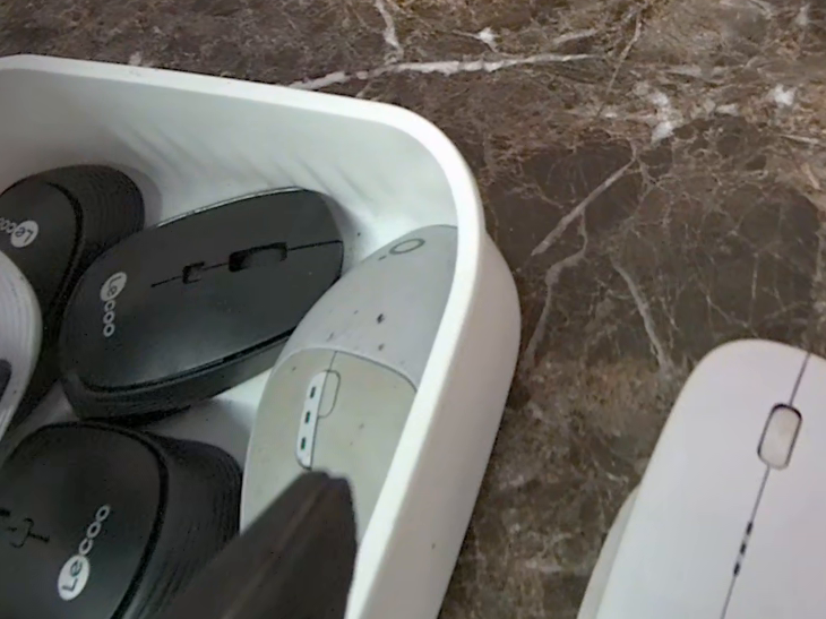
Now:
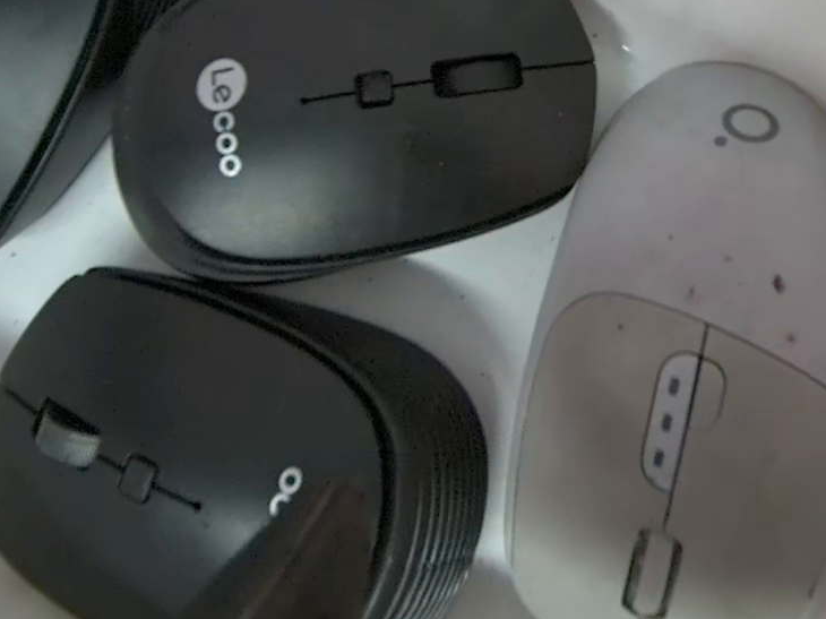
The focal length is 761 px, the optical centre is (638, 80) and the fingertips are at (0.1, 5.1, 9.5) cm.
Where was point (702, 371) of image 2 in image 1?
[328, 379]
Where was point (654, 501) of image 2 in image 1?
[301, 475]
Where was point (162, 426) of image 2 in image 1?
[40, 497]
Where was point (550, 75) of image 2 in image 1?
[305, 251]
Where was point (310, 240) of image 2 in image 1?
[148, 370]
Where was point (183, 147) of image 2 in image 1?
[88, 327]
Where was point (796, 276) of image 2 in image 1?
[392, 313]
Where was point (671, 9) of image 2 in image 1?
[384, 199]
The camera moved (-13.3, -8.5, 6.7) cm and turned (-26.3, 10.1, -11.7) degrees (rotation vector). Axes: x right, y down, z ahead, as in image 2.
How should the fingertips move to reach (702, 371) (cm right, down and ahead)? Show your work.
Match in image 1: (328, 379)
Lens distortion: small
With the camera's turn undone = (328, 379) rotated by (26.3, -10.1, 11.7) degrees = (157, -58)
Parallax in x = 157 - 702 = -545 px
Pixels from centre = 157 - 638 = -481 px
Depth = (focal length · move right - pixels from centre · move ahead) / parallax = (761 · (-13.3) - (-481) · 6.7) / (-545) = (-10121.3 - (-3222.7)) / (-545) = -6898.6 / (-545) = 12.7 cm
Right of the camera ≈ 1.1 cm
Down from the camera ≈ 4.5 cm
From the fingertips = (right, down, depth) - fingertips = (1.1, 4.5, 12.7) - (0.1, 5.1, 9.5) = (1.0, -0.6, 3.2) cm
Is that point where the fingertips would close? no
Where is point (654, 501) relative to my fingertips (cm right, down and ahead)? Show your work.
Match in image 1: (301, 475)
Lens distortion: small
With the camera's turn undone = (301, 475) rotated by (26.3, -10.1, 11.7) degrees = (130, 28)
Parallax in x = 130 - 654 = -524 px
Pixels from centre = 130 - 638 = -508 px
Depth = (focal length · move right - pixels from centre · move ahead) / parallax = (761 · (-13.3) - (-508) · 6.7) / (-524) = (-10121.3 - (-3403.6)) / (-524) = -6717.7 / (-524) = 12.8 cm
Right of the camera ≈ 0.3 cm
Down from the camera ≈ 6.6 cm
From the fingertips = (right, down, depth) - fingertips = (0.3, 6.6, 12.8) - (0.1, 5.1, 9.5) = (0.2, 1.5, 3.3) cm
Is that point where the fingertips would close? no
